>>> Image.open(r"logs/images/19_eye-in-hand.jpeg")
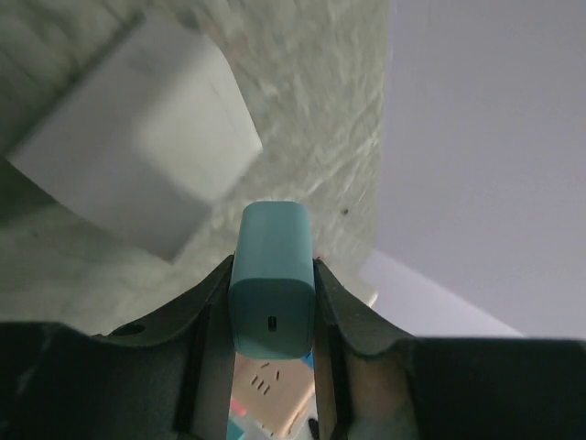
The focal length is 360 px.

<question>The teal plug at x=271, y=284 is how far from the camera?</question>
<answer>0.11 metres</answer>
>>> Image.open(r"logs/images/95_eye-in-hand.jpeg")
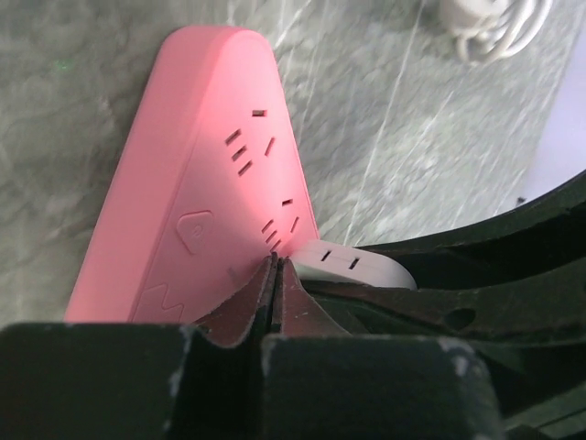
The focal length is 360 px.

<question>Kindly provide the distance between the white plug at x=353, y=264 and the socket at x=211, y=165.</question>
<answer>0.07 metres</answer>
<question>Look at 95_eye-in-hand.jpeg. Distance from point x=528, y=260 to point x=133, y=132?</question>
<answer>0.13 metres</answer>
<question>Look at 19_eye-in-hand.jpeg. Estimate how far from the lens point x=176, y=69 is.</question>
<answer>0.09 metres</answer>
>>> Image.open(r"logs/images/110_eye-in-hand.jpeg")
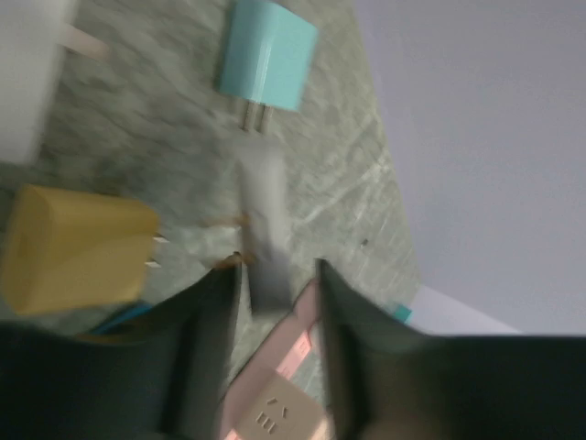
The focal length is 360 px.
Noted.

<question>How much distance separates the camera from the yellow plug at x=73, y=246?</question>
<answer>0.12 metres</answer>
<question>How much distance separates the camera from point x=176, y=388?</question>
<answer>0.07 metres</answer>
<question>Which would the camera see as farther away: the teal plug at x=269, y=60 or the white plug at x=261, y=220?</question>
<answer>The teal plug</answer>
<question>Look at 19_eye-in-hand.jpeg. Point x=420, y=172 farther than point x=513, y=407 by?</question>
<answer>0.43 metres</answer>
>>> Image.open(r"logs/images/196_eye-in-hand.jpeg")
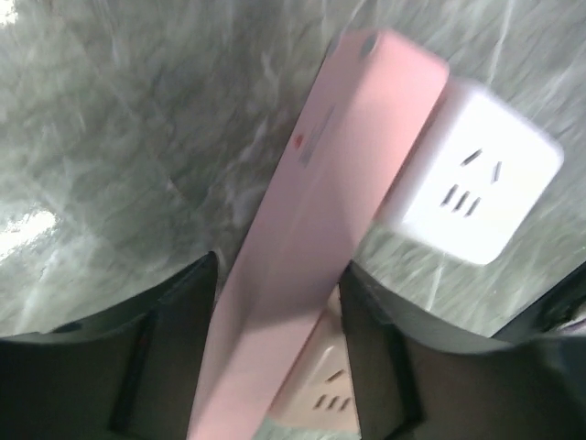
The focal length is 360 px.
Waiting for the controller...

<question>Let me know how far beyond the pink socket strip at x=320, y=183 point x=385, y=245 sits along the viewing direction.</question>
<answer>0.10 metres</answer>
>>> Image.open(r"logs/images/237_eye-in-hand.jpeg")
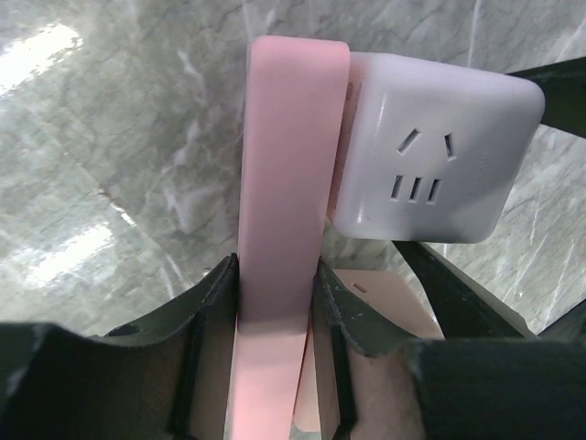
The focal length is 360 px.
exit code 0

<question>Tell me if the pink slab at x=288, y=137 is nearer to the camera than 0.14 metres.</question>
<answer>Yes</answer>
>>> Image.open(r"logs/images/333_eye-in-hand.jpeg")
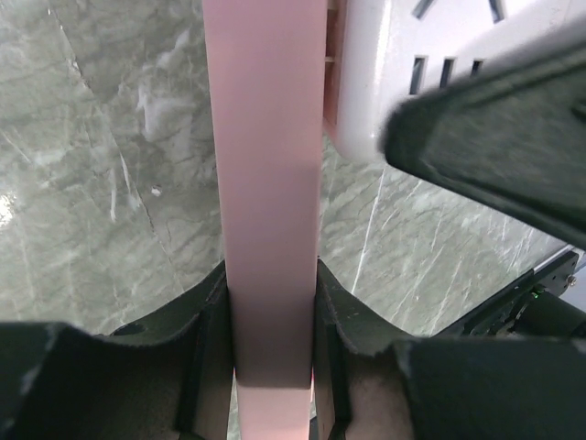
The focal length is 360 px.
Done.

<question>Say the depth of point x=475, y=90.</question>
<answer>0.07 metres</answer>
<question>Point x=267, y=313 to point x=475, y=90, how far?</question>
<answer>0.08 metres</answer>
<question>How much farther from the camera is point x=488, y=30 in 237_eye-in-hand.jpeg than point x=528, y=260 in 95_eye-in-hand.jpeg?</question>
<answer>0.05 metres</answer>
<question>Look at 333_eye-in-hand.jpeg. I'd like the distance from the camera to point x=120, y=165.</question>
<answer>0.15 metres</answer>
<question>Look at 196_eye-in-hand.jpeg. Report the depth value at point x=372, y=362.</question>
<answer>0.09 metres</answer>
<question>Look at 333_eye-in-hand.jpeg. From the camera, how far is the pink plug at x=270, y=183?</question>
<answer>0.09 metres</answer>
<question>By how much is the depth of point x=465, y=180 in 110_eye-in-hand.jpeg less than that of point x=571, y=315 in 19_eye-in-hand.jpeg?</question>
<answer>0.23 metres</answer>
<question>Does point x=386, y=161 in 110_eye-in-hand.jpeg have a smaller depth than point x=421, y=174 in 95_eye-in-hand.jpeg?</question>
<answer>No</answer>
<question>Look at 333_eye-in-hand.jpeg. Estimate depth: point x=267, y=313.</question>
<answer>0.11 metres</answer>
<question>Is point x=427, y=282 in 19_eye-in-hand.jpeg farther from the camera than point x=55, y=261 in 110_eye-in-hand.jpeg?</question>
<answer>Yes</answer>
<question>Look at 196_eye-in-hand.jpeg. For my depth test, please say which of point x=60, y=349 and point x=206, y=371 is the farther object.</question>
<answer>Point x=206, y=371</answer>
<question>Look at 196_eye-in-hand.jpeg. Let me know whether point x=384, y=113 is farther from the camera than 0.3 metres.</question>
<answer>No</answer>
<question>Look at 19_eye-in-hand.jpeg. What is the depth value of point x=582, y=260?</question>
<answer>0.41 metres</answer>
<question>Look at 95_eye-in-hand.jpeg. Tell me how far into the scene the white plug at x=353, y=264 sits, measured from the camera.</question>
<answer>0.14 metres</answer>
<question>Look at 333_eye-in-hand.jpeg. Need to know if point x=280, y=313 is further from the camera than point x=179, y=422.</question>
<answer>Yes</answer>
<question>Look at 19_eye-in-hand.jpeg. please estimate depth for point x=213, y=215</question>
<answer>0.19 metres</answer>
